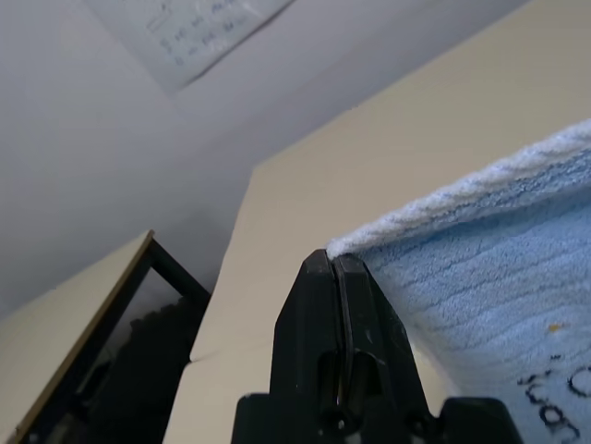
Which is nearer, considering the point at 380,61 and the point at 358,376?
the point at 358,376

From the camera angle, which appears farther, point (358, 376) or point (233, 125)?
point (233, 125)

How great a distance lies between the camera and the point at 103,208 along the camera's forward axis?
4.767ft

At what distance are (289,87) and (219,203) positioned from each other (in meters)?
0.519

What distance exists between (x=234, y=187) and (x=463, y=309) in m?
1.233

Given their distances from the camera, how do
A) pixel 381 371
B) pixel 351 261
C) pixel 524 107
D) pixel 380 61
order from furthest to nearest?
pixel 380 61 → pixel 524 107 → pixel 351 261 → pixel 381 371

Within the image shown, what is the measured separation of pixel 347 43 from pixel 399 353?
106.2cm

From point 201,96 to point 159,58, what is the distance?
0.533ft

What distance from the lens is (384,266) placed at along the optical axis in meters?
0.131

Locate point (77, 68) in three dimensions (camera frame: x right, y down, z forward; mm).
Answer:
(-697, -498, 1147)

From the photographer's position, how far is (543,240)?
130mm

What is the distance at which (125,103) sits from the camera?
3.912 feet

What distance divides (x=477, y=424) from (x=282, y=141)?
3.838ft

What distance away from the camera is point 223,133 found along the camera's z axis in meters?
1.204

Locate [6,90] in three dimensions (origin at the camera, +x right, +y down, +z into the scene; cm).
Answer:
(-97.4, -45.4, 121.1)

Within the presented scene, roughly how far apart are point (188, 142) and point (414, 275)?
48.15 inches

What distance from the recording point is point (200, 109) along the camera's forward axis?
1.168 meters

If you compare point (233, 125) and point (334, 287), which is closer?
point (334, 287)

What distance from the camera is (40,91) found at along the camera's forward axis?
3.937ft

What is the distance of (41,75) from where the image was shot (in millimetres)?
1170

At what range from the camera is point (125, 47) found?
3.585ft

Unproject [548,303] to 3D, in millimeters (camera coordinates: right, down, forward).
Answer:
(94, 29, 133)

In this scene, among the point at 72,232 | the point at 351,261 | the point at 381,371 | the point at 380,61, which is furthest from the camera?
the point at 72,232
